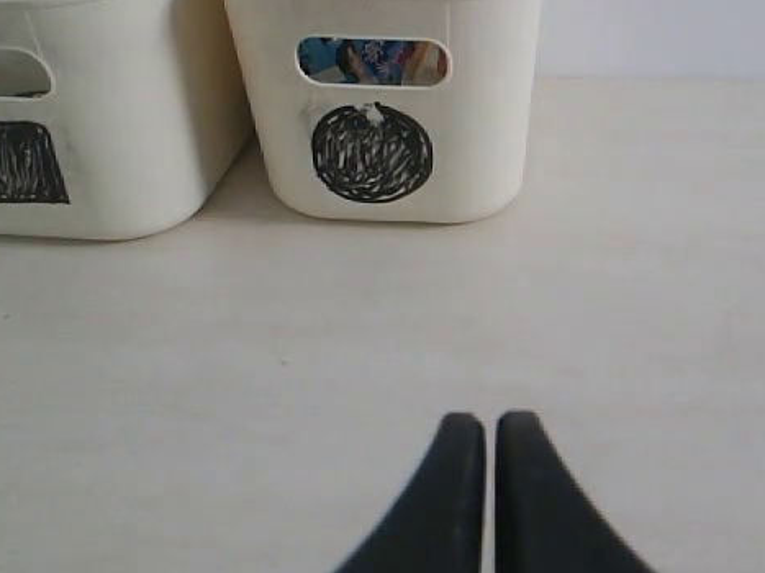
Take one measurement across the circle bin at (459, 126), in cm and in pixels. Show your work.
True span ≈ 15.7 cm
Edge pixels: (239, 58), (534, 58)
Span in pixels = 534 − 239 = 295 px
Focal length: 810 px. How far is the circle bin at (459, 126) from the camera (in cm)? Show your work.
Distance from the camera = focal length × true span / span in pixels = 810 × 15.7 / 295 = 43.1 cm
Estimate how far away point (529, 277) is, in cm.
44.3
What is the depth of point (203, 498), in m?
0.323
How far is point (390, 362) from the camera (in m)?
0.387
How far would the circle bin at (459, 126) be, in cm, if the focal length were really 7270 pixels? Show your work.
Distance from the camera = focal length × true span / span in pixels = 7270 × 15.7 / 295 = 386.9 cm
